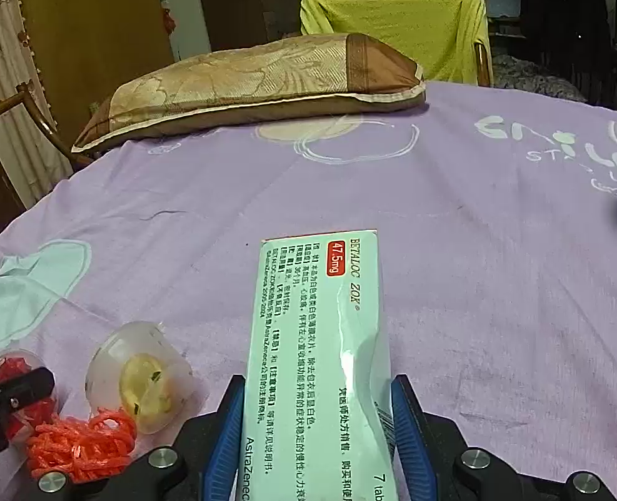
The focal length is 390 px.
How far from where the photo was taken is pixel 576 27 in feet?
4.665

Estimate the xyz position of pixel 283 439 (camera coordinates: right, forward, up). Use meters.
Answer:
(-0.007, 0.093, -0.049)

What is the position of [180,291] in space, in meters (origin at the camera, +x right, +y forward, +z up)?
(-0.088, 0.254, -0.027)

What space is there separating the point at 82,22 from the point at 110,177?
183.7 cm

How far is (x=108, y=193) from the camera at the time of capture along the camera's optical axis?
43.0 cm

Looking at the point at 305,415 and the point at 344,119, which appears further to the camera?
the point at 344,119

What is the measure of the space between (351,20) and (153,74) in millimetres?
714

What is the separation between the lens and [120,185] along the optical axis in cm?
44.3

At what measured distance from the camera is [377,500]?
0.259ft

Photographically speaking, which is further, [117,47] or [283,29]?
[283,29]

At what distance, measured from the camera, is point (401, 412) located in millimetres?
95

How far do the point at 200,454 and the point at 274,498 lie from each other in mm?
24

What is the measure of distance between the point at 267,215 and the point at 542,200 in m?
0.233

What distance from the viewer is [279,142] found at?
0.461 m

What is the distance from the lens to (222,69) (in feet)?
1.775

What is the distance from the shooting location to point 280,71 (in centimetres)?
51.6

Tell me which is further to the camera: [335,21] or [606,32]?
[606,32]
